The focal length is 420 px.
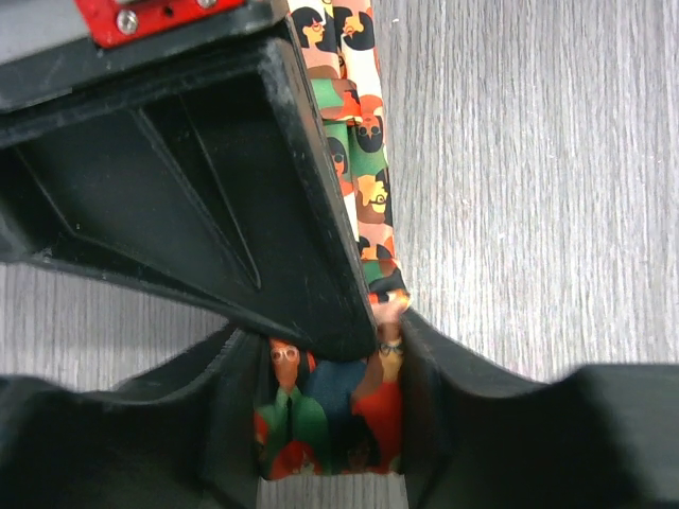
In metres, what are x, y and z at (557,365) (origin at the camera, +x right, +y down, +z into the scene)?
(0.080, 0.040, 0.152)

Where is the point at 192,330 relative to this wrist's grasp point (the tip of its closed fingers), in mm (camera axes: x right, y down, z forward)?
(-51, 9, 4)

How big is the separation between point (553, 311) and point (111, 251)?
145 mm

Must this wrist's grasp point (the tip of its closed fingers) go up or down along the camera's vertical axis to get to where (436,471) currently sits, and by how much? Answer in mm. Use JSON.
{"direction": "down", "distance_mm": 23}

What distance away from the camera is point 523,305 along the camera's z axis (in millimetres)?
154

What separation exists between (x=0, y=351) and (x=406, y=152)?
169mm

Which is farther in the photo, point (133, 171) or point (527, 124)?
point (527, 124)

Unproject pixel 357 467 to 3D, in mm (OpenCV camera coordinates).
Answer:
(4, 55, 109)

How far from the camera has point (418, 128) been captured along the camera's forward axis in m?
0.159

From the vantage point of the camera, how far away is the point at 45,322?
0.154m

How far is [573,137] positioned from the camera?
159 millimetres

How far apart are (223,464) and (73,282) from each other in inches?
4.36

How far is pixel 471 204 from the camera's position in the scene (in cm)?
15.7

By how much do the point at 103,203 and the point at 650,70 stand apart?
19.5 cm

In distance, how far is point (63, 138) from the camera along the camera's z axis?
0.071 meters

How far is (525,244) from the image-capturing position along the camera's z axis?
0.156 metres

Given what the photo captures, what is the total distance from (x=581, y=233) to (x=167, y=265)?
145 millimetres

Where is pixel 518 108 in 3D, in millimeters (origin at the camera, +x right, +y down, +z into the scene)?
(69, -57, 160)

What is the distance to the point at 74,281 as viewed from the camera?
15.5 cm

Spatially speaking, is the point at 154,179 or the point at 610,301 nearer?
the point at 154,179

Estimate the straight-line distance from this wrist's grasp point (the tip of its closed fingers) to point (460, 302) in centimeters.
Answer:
4.8

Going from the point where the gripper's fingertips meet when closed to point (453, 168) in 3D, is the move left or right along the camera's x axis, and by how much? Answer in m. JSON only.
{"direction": "right", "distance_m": 0.046}

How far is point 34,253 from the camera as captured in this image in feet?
0.257

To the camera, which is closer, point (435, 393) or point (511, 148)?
point (435, 393)

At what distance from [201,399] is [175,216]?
1.36 inches
